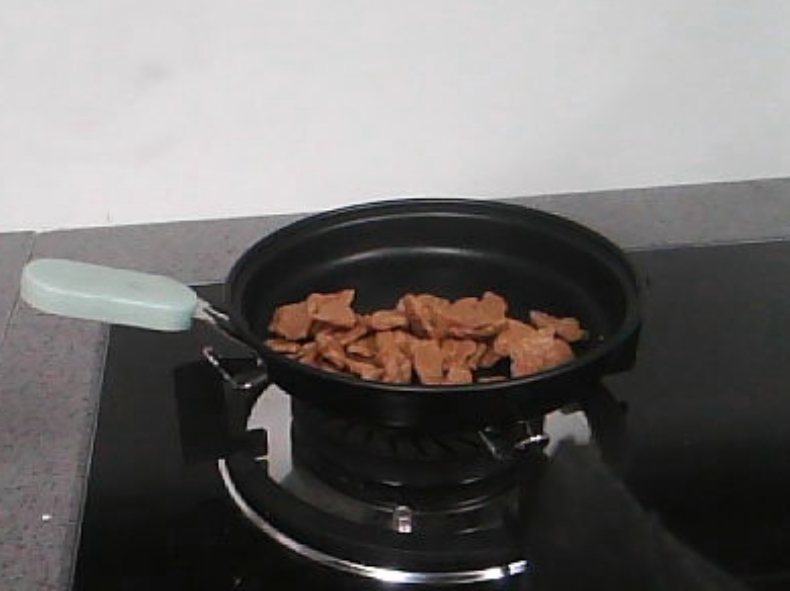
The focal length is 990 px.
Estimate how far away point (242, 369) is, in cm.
40.6
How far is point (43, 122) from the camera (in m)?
0.65
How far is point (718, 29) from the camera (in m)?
0.64
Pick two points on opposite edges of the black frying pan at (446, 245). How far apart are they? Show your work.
True span ≈ 20.9 cm
Edge pixels: (67, 314), (639, 314)
Span in the image = 639 − 67 = 572 px
